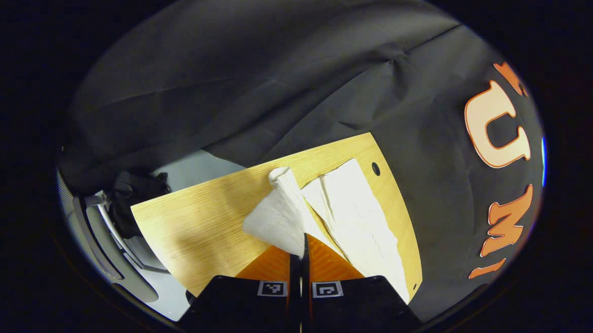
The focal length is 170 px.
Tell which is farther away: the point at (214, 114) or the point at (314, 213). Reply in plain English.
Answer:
Of the point at (214, 114) and the point at (314, 213), the more distant from the viewpoint is the point at (214, 114).
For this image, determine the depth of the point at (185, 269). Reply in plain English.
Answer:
The z-distance from the camera to the point at (185, 269) is 130 mm.
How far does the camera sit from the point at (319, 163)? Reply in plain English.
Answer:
From the viewpoint of this photo, the point at (319, 163) is 371 mm away.
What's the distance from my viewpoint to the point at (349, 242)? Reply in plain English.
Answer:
The range from the camera to the point at (349, 242) is 321 mm.
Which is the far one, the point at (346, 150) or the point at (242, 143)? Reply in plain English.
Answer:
Out of the point at (346, 150) and the point at (242, 143), the one further from the camera is the point at (242, 143).
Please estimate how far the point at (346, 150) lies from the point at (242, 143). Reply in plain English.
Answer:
A straight line from the point at (346, 150) to the point at (242, 143) would be 576 mm long.
